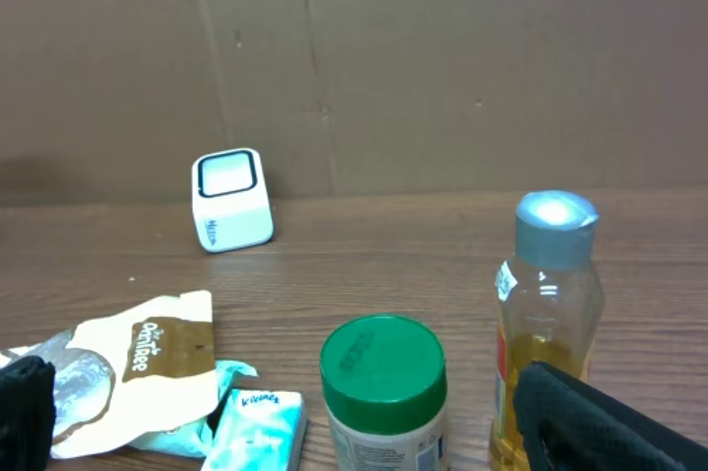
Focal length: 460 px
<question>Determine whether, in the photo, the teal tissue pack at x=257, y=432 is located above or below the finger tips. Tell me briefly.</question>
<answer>In the photo, the teal tissue pack at x=257, y=432 is below the finger tips.</answer>
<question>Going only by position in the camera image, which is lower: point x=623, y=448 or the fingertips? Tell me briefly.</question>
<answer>In the camera image, point x=623, y=448 appears lower than the fingertips.</answer>
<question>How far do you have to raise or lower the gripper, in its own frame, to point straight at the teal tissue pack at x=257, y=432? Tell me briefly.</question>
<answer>Go 6.6 in down.</answer>
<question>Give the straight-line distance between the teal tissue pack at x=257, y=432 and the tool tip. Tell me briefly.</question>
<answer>The gap is 8.3 in.</answer>
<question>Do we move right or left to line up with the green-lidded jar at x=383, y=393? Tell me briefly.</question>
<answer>Confirmed: right.</answer>
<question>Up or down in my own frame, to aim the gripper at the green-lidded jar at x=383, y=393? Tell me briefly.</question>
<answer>Move down.</answer>
